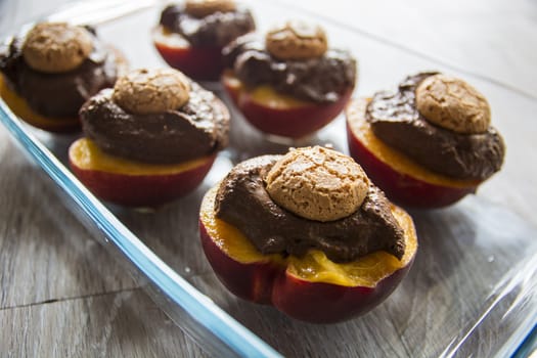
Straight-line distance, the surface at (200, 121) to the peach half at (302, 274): 8 centimeters.
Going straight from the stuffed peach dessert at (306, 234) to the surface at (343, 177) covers 2 centimeters.
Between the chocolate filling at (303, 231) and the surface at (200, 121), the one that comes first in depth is the chocolate filling at (303, 231).
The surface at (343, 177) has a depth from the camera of 28 centimeters.
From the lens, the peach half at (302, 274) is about 27 centimeters away.
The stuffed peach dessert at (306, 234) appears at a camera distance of 27 centimeters.
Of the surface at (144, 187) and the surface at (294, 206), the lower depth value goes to the surface at (294, 206).
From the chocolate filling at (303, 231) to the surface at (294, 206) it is 1 centimeter.
